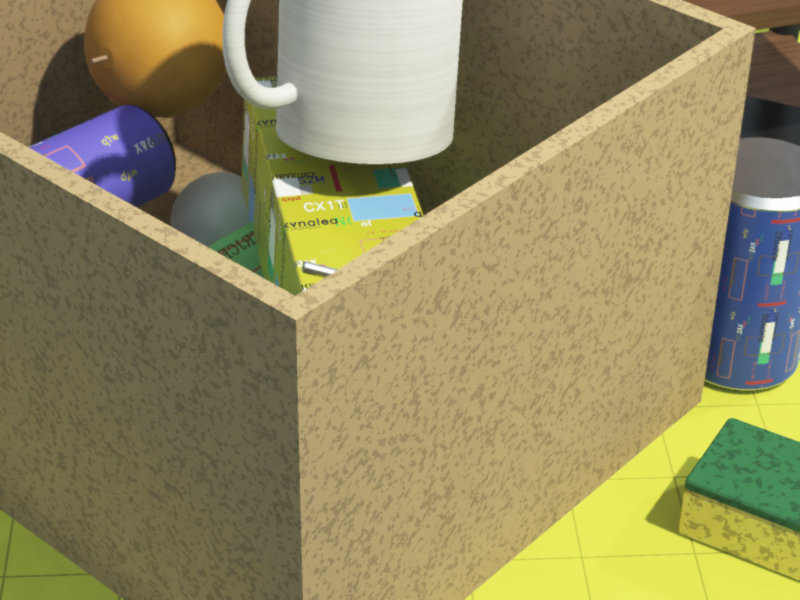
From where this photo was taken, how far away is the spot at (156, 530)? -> approximately 78.8 centimeters
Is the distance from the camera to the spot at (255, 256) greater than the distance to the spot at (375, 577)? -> yes
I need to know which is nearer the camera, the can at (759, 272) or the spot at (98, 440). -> the spot at (98, 440)
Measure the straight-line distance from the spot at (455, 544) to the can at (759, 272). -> approximately 22.4 centimeters
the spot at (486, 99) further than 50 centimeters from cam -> yes
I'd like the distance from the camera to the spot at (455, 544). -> approximately 81.2 centimeters
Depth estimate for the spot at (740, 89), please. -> approximately 84.4 centimeters
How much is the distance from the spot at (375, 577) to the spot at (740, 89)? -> approximately 28.3 centimeters
